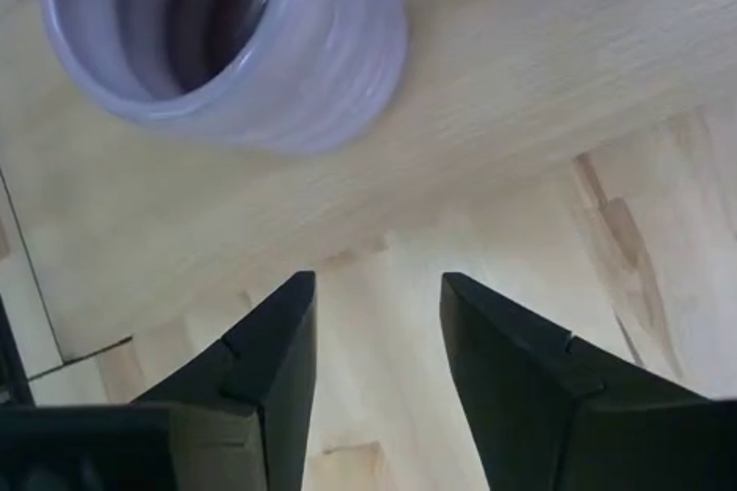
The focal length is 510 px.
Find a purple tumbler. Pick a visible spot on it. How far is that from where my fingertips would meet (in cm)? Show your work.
Where the fingertips would meet: pixel (392, 294), depth ~ 10.9 cm
Purple tumbler: pixel (181, 2), depth ~ 18.3 cm
Forward = object depth - fingertip depth = 18.3 - 10.9 = 7.4 cm
Right of the fingertips ~ -6.8 cm
Down from the fingertips ~ -9.2 cm
Distance = sqrt(forward**2 + right**2 + down**2) = sqrt(7.4**2 + (-6.8)**2 + (-9.2)**2) = 13.6 cm
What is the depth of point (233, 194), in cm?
23.9
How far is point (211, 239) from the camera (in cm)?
24.5
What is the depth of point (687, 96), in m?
0.178
